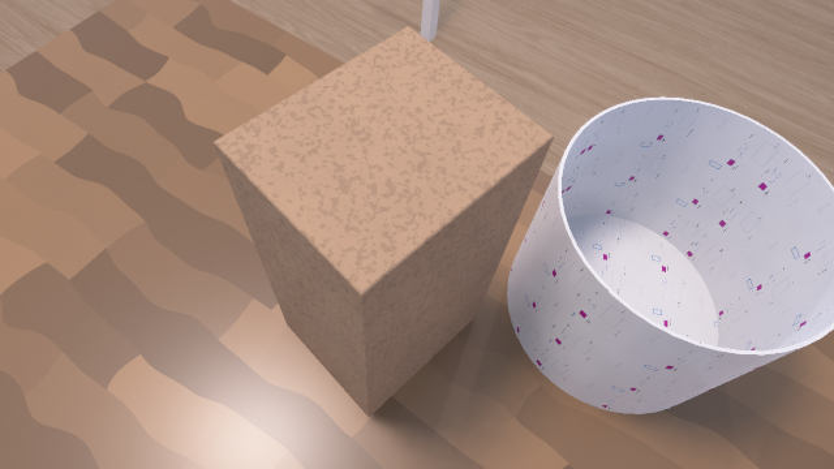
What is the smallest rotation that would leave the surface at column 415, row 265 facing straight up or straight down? 90 degrees
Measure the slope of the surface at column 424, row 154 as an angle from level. 0 degrees
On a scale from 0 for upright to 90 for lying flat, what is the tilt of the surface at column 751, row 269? 0 degrees
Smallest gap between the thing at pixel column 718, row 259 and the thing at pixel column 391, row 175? 2.9 cm
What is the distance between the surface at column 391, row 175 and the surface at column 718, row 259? 36.0 cm
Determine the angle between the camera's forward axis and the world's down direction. 30 degrees
